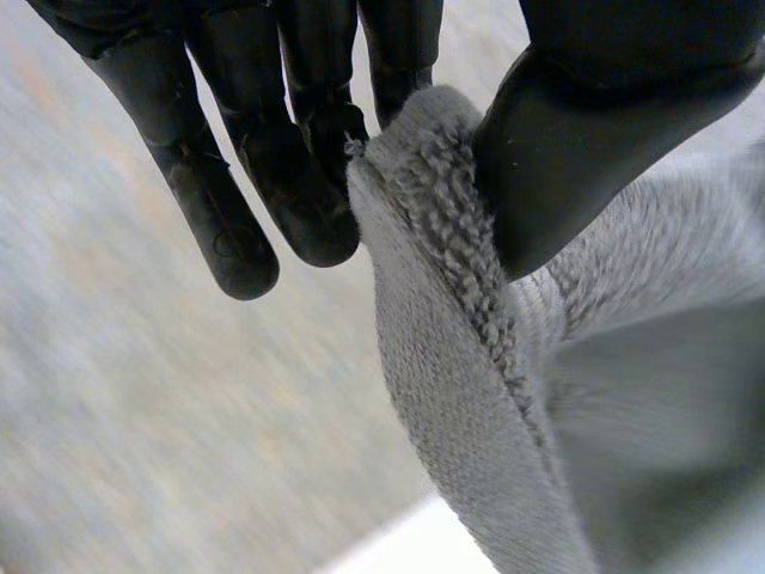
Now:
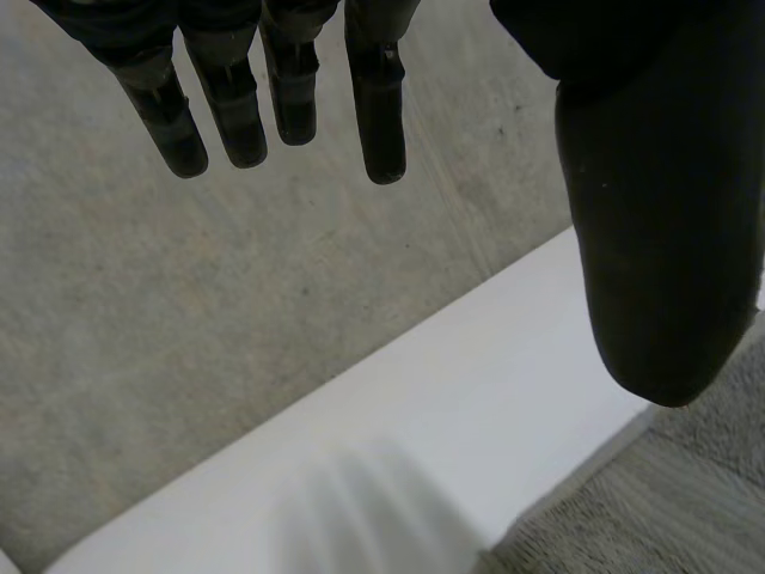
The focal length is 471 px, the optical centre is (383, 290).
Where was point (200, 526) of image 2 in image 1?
out of view
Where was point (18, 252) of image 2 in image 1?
[122, 407]
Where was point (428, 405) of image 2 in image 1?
out of view
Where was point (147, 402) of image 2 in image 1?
[222, 549]
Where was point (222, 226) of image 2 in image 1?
[301, 378]
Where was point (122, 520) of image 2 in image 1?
out of view
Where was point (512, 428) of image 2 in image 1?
out of view
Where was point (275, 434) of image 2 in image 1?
out of view
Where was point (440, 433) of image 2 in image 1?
out of view
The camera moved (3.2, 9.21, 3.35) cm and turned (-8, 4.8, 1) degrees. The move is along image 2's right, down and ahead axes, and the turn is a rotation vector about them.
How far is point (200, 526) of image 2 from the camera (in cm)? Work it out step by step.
Same point in image 1: out of view, so can't triangulate
Estimated depth ~ 37.6 cm
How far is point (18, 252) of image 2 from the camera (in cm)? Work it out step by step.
Same point in image 1: (122, 407)
Lens distortion: small
Without the rotation = (122, 407) rotated by (8, -4.8, -1) degrees = (77, 348)
Parallax in y = 348 - 252 = 96 px
Pixels from centre = 348 - 290 = 58 px
Depth = (focal length * move down - pixels from centre * move ahead) / parallax = (471 * 9.21 - 58 * 3.35) / 96 = (4337.91 - 194.3) / 96 = 4143.61 / 96 = 43.2 cm
